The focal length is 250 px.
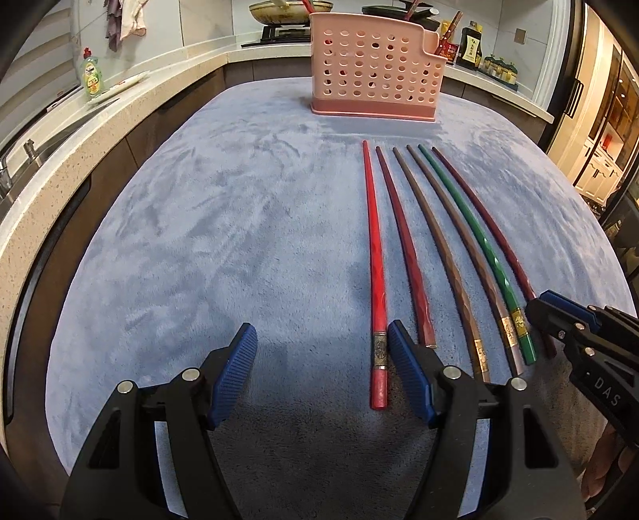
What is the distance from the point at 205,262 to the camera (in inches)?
5.81

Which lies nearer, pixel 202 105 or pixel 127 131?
pixel 127 131

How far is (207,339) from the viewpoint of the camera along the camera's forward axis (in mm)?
119

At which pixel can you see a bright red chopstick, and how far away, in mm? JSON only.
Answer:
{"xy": [375, 280], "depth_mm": 139}

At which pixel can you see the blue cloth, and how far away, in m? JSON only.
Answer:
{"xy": [199, 239], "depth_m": 0.159}

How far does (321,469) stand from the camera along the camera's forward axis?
0.08 meters

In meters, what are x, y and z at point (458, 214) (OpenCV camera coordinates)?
(0.112, -0.036, 0.175)

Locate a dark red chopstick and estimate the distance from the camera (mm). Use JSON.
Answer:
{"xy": [501, 241], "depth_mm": 160}

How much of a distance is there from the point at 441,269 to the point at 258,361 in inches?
4.89

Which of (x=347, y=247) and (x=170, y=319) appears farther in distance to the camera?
(x=347, y=247)

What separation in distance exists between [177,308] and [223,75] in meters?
0.76

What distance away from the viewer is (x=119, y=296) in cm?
12.9

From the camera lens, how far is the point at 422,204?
17.9cm

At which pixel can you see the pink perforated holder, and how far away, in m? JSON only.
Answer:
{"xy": [375, 67], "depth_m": 0.231}

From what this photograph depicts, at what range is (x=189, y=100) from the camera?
39.8 cm

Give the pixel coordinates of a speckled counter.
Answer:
[60, 159]

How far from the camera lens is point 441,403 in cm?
6.1

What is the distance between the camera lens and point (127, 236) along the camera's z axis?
161 millimetres

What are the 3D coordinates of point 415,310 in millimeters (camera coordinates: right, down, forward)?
(54, 29, 131)

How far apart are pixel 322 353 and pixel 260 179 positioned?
0.494 ft

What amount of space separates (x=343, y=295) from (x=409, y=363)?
5.9 cm

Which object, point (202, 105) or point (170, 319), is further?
point (202, 105)
